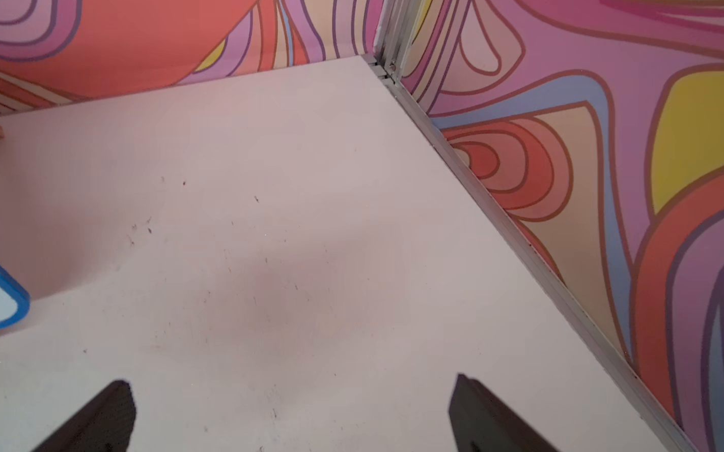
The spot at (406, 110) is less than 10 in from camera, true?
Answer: No.
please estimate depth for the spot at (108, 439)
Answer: 69 mm.
